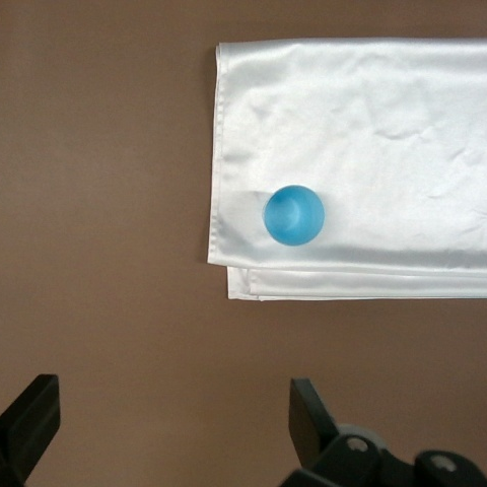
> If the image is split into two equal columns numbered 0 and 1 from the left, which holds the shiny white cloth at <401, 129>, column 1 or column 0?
Column 1.
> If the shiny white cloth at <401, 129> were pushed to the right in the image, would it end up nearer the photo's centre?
No.
